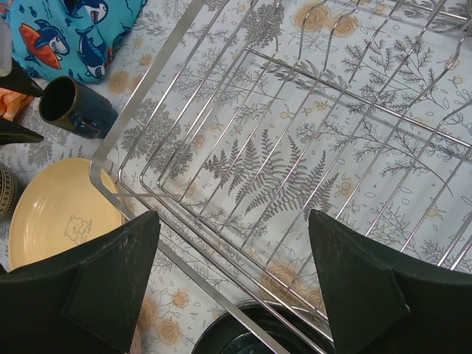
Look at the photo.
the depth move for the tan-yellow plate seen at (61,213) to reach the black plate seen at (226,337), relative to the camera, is closer
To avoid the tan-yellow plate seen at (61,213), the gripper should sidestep right.
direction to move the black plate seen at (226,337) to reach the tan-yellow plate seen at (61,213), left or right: left
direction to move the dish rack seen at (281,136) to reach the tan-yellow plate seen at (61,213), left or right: left
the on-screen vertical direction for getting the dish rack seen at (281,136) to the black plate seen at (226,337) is down
